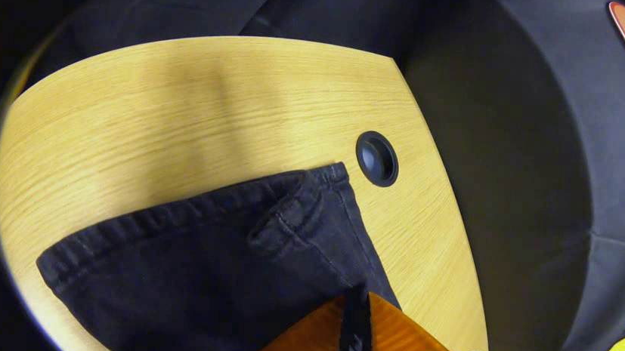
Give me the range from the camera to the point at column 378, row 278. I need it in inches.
The depth is 6.4 in.
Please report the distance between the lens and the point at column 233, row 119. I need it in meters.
It's roughly 0.153 m from the lens.
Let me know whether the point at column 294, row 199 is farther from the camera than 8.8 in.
no
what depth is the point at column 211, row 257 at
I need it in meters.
It's roughly 0.110 m from the lens.
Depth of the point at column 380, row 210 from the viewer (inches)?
The point at column 380, row 210 sits about 8.0 in away.
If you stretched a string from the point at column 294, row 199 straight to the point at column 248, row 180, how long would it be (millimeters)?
About 30 mm apart.
